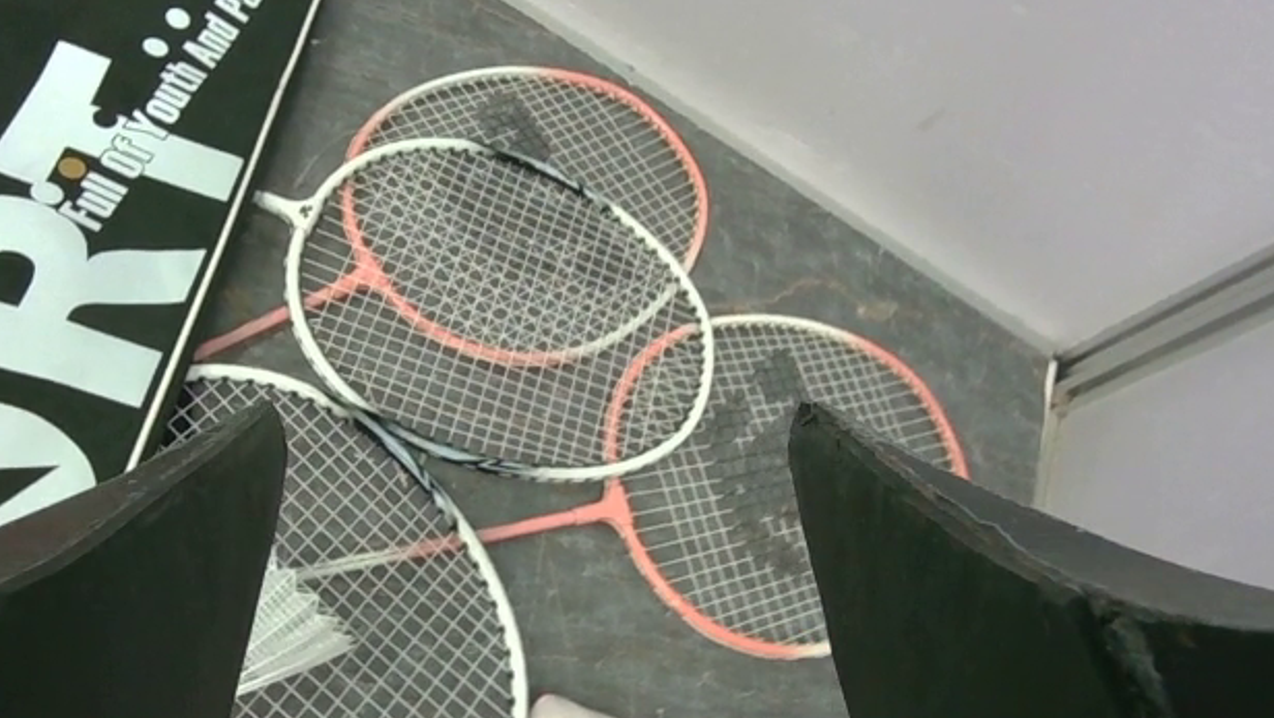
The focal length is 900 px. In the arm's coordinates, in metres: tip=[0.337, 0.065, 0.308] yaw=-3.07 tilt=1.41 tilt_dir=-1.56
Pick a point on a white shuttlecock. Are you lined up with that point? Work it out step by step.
White shuttlecock: at (296, 630)
Going straight down, the gripper lands at: (345, 653)
Gap right in the picture ≈ -0.020 m
Gap up in the picture ≈ 0.005 m
Picture right, in the arm's axes = (cos(yaw), sin(yaw)) = (cos(-3.07), sin(-3.07)) = (-0.997, -0.072)
Picture up, in the arm's axes = (-sin(yaw), cos(yaw)) = (0.072, -0.997)
Move = gap right × picture right + gap up × picture up = -0.020 × (-0.997, -0.072) + 0.005 × (0.072, -0.997) = (0.020, -0.004) m
Goal = tip + move = (0.337, 0.065) + (0.020, -0.004) = (0.357, 0.061) m
Distance to move = √(0.020² + (-0.004)²) = 0.02040 m
Lined up (within 0.02 m)? 0.02040 ≥ 0.02, so no
